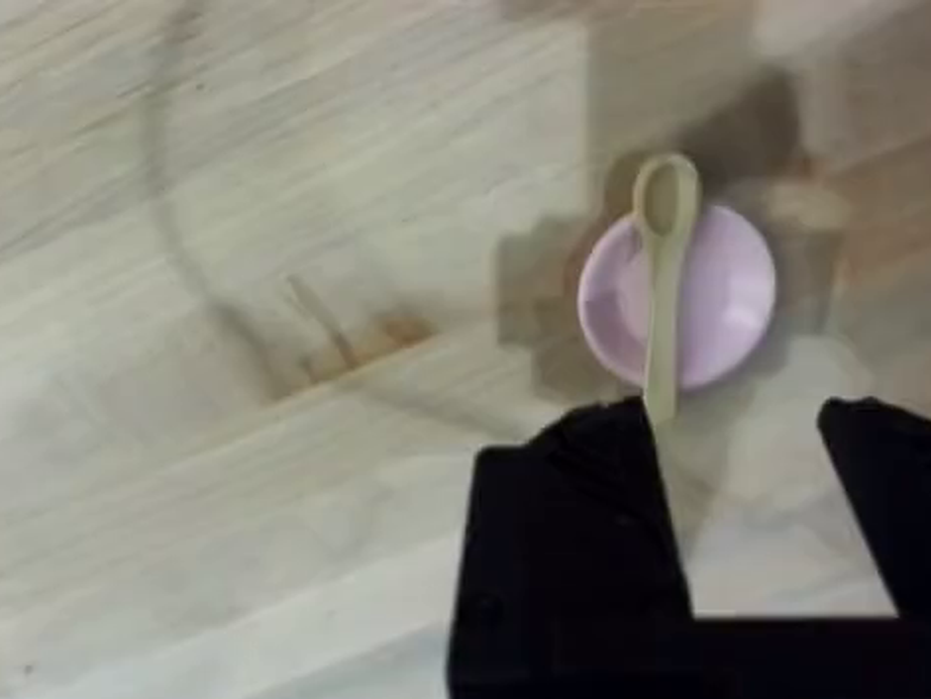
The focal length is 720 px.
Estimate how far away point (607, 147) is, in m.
0.27
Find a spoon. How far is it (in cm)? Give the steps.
Position in the image: (666, 185)
Edge pixels: (666, 155), (666, 420)
Span in pixels = 420 − 155 = 265 px
True span ≈ 10.5 cm
Depth = focal length × true span / span in pixels = 720 × 10.5 / 265 = 28.5 cm
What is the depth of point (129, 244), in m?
0.27
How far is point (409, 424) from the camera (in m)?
0.31
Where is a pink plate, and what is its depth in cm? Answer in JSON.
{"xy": [727, 276], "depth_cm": 29.1}
